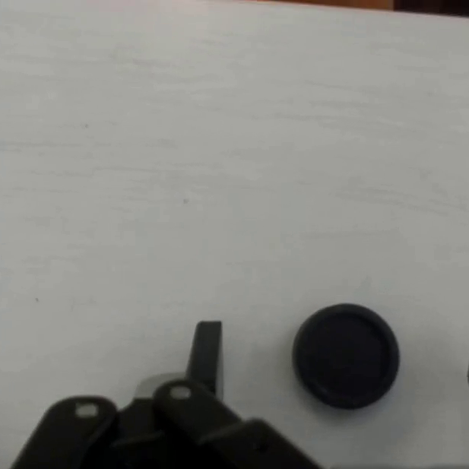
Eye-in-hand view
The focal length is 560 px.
Q1. Measure the width of the dark blue circle from the image.
A: 1.2 inches
B: 2.2 inches
C: 3.7 inches
A1. A

Q2. Distance between the worktop at (62, 191) and the dark blue circle at (346, 356) please
A: 8.8 inches
B: 5.9 inches
C: 4.0 inches
A2. C

Q3. Please report the distance between the lens and the worktop.
A: 6.8 inches
B: 11.3 inches
C: 18.8 inches
D: 31.3 inches
A3. A

Q4. What's the camera's distance to the dark blue circle?
A: 10.3 inches
B: 6.5 inches
C: 16.4 inches
D: 4.1 inches
A4. B

